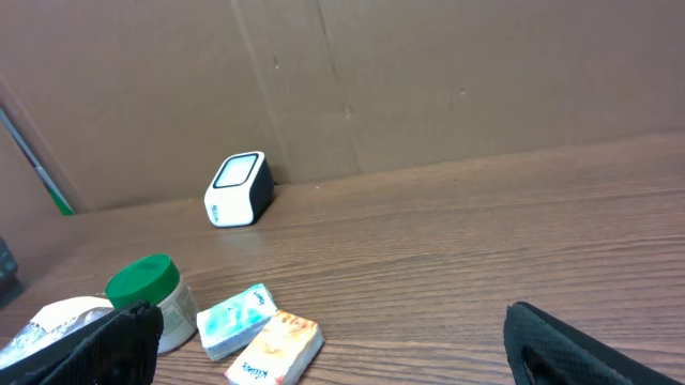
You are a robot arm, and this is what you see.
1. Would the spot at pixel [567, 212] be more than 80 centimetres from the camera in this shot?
No.
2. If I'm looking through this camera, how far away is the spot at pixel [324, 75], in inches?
About 23.3 inches.
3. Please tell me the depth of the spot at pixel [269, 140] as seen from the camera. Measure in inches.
About 26.7 inches.
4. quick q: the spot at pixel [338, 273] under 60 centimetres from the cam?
Yes.
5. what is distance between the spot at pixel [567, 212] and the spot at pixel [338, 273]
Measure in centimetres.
About 27.8 centimetres.
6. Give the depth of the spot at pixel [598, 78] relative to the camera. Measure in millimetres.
About 503 millimetres.
